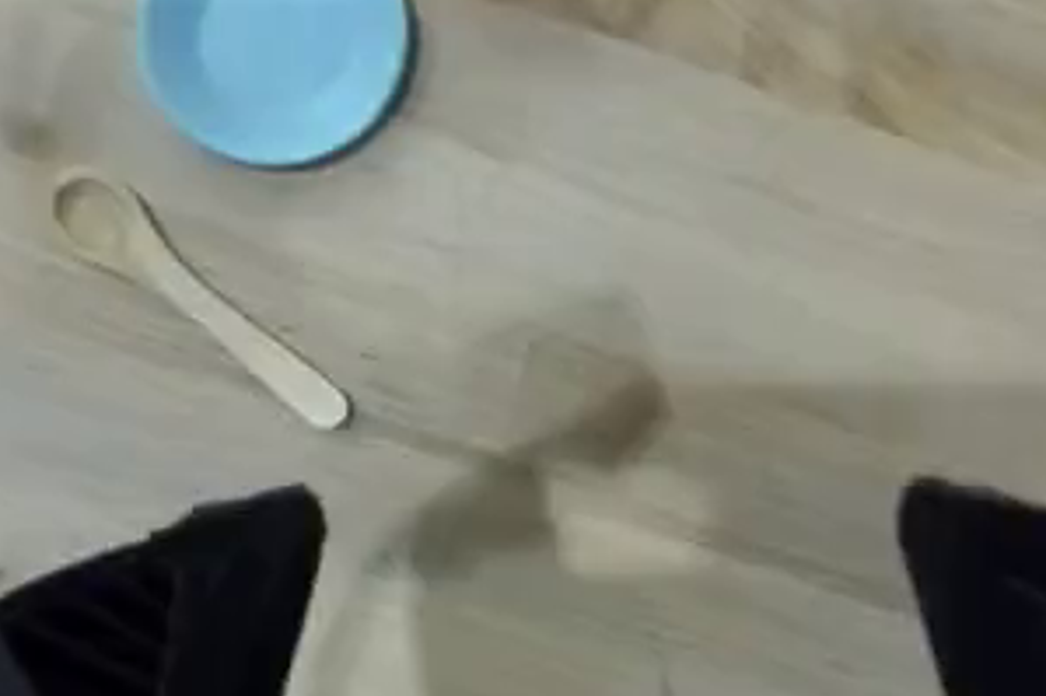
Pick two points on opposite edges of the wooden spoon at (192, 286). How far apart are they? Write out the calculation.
Actual size ≈ 11.2 cm
Edges: (49, 184), (351, 399)
Apparent size = √((351 − 49)² + (399 − 184)²) = 371 px
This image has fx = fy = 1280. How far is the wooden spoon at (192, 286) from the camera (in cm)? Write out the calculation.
Distance from the camera = focal length × actual size ÷ apparent size = 1280 × 11.2 ÷ 371 = 38.6 cm
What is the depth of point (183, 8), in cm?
37.9
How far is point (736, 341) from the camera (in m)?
0.388
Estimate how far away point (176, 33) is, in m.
0.379
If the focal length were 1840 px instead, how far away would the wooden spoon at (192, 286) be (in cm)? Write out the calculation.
Distance from the camera = focal length × actual size ÷ apparent size = 1840 × 11.2 ÷ 371 = 55.5 cm
